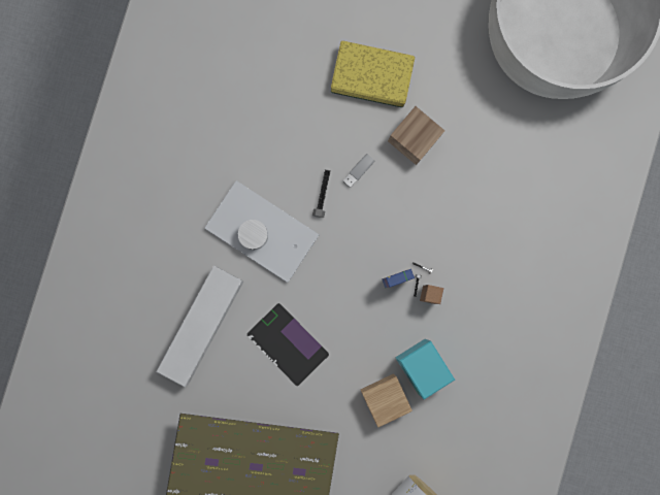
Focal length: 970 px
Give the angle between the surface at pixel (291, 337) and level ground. 0 deg.
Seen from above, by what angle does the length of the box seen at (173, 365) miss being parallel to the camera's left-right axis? 62 deg.
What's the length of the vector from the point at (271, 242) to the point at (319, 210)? 6.7 centimeters.
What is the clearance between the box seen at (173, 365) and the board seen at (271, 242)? 2.7 centimeters.
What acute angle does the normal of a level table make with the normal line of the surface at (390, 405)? 0 deg.
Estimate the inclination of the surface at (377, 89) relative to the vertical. 90 deg.
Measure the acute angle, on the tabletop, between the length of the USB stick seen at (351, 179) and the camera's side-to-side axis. 48 deg.
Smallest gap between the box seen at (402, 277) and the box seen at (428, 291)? 1.8 centimeters.
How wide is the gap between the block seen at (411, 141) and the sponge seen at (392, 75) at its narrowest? 1.2 centimeters.
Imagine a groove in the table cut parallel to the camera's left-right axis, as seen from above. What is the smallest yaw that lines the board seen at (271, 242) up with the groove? 33 deg.
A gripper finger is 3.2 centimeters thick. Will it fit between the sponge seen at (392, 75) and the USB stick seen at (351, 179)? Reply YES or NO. YES.
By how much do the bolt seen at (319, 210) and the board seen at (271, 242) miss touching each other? 1.4 centimeters.
